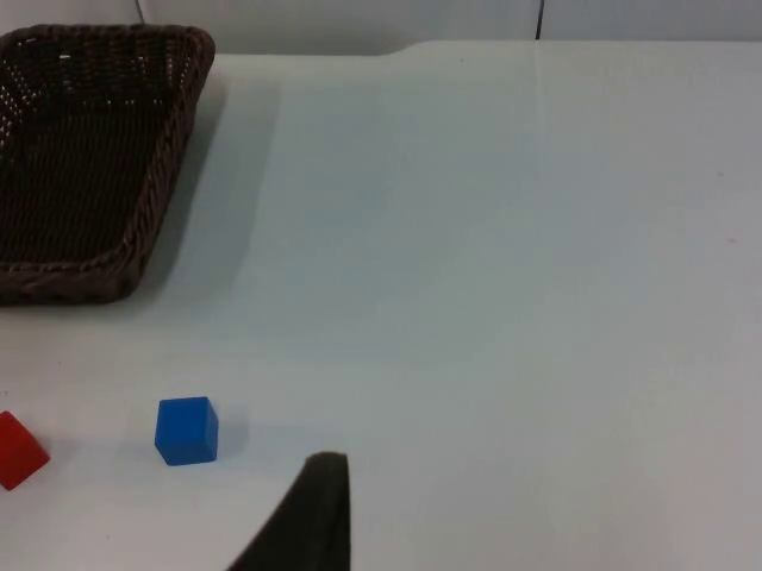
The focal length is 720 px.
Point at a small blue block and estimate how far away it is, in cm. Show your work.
Position in the image: (186, 430)
Endpoints: (186, 397), (186, 464)
Apparent size = 464 − 397 = 67 px
Real size ≈ 3.9 cm
Depth = focal length × real size ÷ apparent size = 720 × 3.9 ÷ 67 = 41.9 cm
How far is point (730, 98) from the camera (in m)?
0.646
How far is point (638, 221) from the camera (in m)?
0.552
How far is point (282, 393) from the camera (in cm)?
46.4
